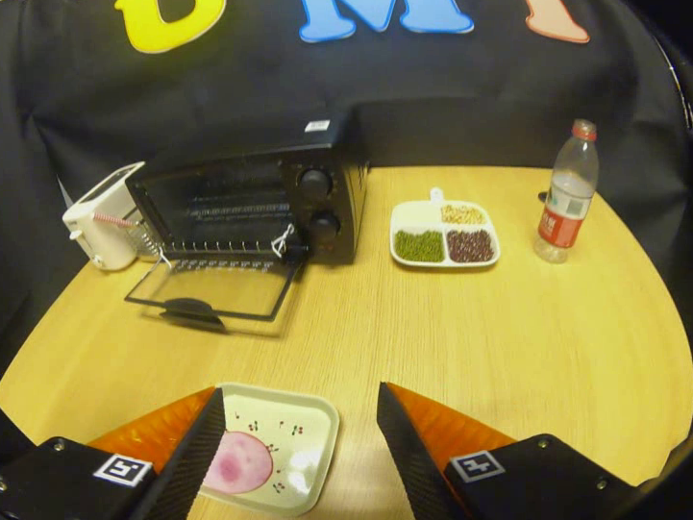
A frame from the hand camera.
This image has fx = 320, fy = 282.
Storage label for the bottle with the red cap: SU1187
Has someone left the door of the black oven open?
Yes, it's open
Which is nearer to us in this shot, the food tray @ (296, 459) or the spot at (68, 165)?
food tray @ (296, 459)
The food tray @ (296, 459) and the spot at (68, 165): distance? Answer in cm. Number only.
96.3
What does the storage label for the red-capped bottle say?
The label for the red-capped bottle says SU1187.
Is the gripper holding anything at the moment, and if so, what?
Nothing, its jaws are open
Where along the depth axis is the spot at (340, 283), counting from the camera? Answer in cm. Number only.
40.1
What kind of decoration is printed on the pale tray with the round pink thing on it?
Small red and green cherry-like designs
